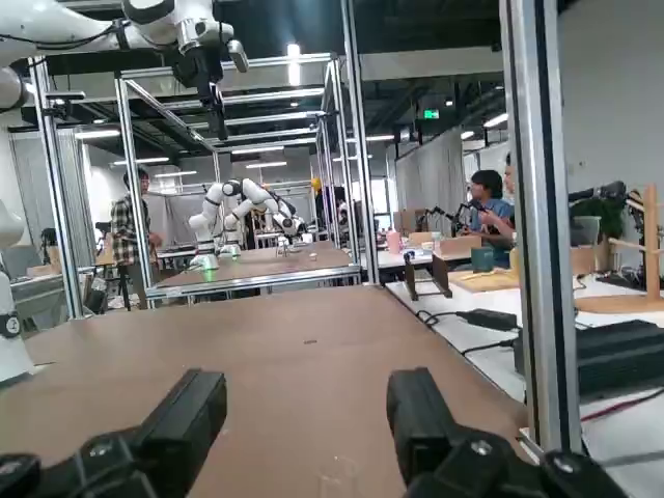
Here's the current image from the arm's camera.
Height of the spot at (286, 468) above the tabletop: 0.0 centimeters
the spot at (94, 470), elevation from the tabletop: 24.2 centimeters
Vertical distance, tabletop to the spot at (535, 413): 4.4 centimeters
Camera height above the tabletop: 28.8 centimeters
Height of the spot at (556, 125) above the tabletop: 35.7 centimeters
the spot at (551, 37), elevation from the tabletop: 44.6 centimeters
